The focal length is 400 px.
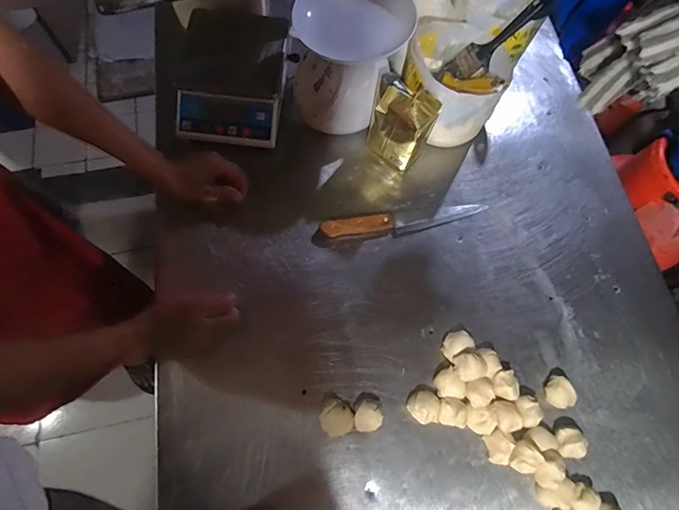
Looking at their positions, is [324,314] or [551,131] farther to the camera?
[551,131]

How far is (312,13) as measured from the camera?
0.62 m

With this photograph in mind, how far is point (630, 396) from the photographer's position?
626mm

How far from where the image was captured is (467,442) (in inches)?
23.46

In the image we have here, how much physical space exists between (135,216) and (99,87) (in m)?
0.59

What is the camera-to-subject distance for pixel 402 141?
671 millimetres

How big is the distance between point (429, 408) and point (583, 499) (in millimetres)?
241

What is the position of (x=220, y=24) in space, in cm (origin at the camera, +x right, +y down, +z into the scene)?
(-21.8, -42.2, 73.1)

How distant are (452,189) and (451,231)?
84 mm

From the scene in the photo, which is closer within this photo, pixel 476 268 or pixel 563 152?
pixel 476 268

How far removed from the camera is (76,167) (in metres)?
1.56

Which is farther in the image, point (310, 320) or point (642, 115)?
point (642, 115)

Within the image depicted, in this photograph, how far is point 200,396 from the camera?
23.59 inches

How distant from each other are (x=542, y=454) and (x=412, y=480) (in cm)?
18.6

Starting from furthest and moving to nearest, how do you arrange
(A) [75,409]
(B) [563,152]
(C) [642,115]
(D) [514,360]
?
(C) [642,115], (A) [75,409], (B) [563,152], (D) [514,360]

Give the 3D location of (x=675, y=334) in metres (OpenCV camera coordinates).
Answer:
(0.572, 0.135, 0.680)

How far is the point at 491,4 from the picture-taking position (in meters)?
0.81

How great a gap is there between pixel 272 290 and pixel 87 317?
36.2 centimetres

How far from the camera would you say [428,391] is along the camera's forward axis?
23.67 inches

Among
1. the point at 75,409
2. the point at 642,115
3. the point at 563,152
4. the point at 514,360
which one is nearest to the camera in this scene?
the point at 514,360

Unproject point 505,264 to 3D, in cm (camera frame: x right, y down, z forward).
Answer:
(28.8, 1.7, 69.4)

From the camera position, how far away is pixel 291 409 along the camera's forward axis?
1.980 feet

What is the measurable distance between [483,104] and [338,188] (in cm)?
27.6
